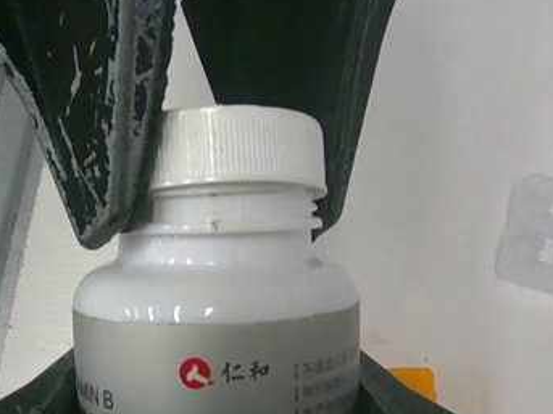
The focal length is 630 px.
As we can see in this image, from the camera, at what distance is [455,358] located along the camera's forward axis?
32.8cm

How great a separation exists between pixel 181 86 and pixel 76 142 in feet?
1.032

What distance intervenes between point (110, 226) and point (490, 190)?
31.0 cm

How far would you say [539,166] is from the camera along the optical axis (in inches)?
14.82

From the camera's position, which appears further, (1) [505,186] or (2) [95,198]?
(1) [505,186]

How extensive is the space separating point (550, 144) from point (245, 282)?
0.336m

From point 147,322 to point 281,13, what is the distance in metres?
0.061

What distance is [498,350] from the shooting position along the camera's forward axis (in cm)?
32.9

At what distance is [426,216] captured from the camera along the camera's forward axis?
363mm

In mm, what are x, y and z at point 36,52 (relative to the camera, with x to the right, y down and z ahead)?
(-39, -25, 101)

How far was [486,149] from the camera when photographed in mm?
382

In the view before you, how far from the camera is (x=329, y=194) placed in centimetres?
12.2

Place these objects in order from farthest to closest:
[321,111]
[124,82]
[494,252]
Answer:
[494,252] → [321,111] → [124,82]

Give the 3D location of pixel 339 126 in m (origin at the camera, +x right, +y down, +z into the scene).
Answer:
(0.011, -0.014, 0.117)

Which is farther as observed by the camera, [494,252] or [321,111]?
[494,252]

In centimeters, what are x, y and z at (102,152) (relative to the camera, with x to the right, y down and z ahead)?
(-2.6, -0.8, 9.4)

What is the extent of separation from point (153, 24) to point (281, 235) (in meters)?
0.037

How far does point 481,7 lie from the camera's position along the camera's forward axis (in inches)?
16.84

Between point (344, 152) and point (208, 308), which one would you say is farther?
point (344, 152)

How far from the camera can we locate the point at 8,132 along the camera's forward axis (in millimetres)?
394

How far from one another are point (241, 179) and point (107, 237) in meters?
0.024

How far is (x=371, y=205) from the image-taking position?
0.366 metres

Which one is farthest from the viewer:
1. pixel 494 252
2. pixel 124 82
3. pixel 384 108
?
pixel 384 108
